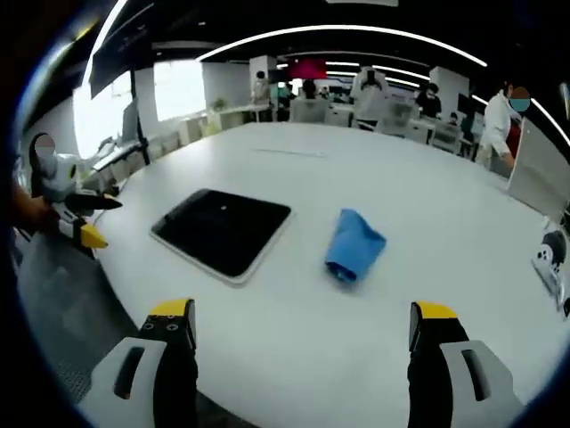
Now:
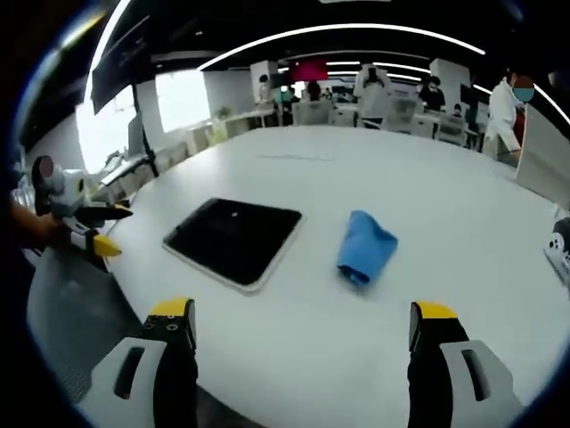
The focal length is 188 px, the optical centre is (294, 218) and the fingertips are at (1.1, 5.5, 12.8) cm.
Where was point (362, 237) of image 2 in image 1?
[351, 234]
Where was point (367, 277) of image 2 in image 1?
[354, 275]
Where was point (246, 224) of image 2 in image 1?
[235, 217]
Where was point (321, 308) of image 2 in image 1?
[309, 304]
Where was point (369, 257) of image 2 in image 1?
[357, 255]
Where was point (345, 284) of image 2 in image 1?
[332, 281]
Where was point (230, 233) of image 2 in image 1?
[219, 224]
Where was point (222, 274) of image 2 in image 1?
[210, 265]
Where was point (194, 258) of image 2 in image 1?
[182, 247]
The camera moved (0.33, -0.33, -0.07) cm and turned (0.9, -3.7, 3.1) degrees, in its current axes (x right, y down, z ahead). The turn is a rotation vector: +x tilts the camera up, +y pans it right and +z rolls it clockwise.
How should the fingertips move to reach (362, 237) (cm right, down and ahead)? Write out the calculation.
Same point in image 1: (351, 234)
Lens distortion: small
Without the rotation = (351, 234) rotated by (-0.9, 3.7, -3.1) degrees = (366, 234)
Parallax in x = 366 - 362 = 4 px, too small to triangulate
Depth ≈ 22.3 cm
Right of the camera ≈ 8.4 cm
Down from the camera ≈ 2.3 cm
Offset = (right, down, depth) - fingertips = (8.4, 2.3, 22.3) - (1.1, 5.5, 12.8) = (7.3, -3.2, 9.5) cm
If I closed now, would that point be between the fingertips? no
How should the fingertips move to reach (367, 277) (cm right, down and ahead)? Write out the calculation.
Same point in image 1: (354, 275)
Lens distortion: small
Without the rotation = (354, 275) rotated by (-0.9, 3.7, -3.1) degrees = (371, 276)
Parallax in x = 371 - 367 = 4 px, too small to triangulate
Depth ≈ 17.7 cm
Right of the camera ≈ 7.4 cm
Down from the camera ≈ 6.1 cm
Offset = (right, down, depth) - fingertips = (7.4, 6.1, 17.7) - (1.1, 5.5, 12.8) = (6.3, 0.6, 4.9) cm
If I closed now, would that point be between the fingertips? no
